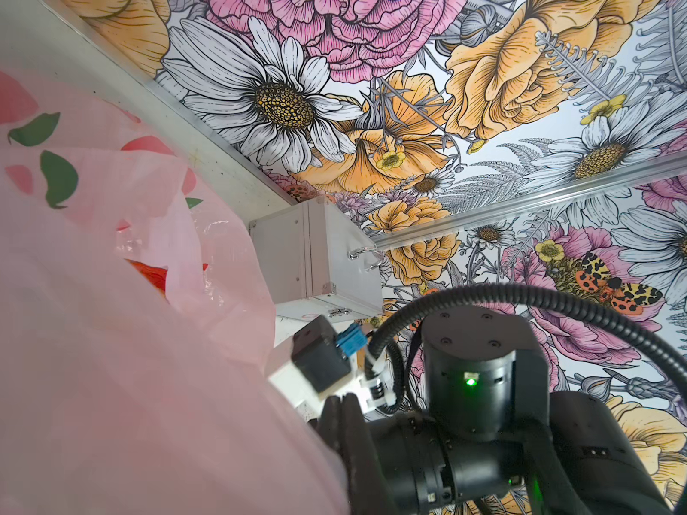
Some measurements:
**Question:** So which is further, the spot at pixel (476, 239) or the spot at pixel (49, 67)?
**Answer:** the spot at pixel (476, 239)

**Question:** So which is further, the spot at pixel (192, 153) or the spot at pixel (457, 255)?
**Answer:** the spot at pixel (457, 255)

**Question:** So which is further, the spot at pixel (524, 54) or the spot at pixel (575, 166)?
**Answer:** the spot at pixel (575, 166)

